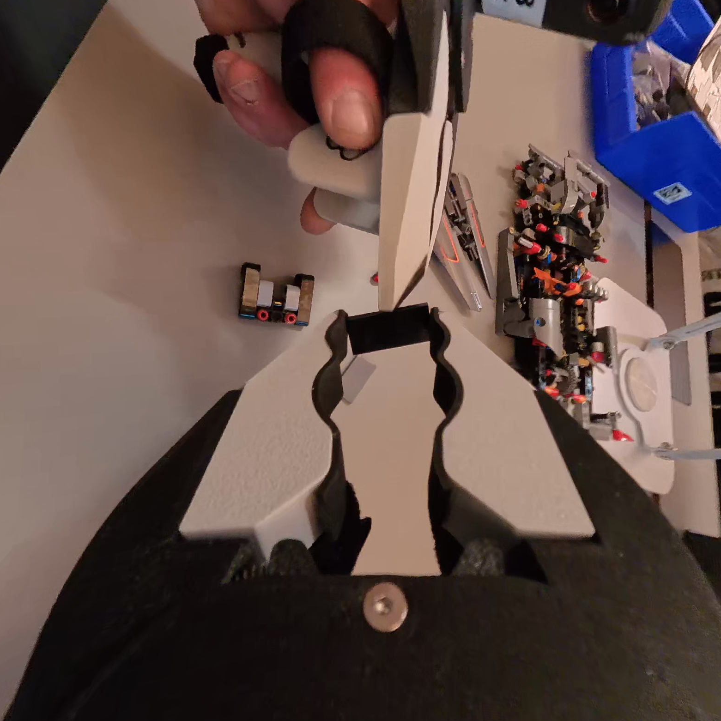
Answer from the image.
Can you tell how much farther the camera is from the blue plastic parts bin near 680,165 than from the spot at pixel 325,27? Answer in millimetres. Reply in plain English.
Close to 300mm.
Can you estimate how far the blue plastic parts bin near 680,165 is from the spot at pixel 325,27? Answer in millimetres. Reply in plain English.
About 523mm.
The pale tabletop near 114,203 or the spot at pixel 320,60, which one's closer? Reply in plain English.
The spot at pixel 320,60 is in front.
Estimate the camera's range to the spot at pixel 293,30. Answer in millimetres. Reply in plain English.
That's 123mm.
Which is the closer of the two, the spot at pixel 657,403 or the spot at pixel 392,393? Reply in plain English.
Closer: the spot at pixel 392,393
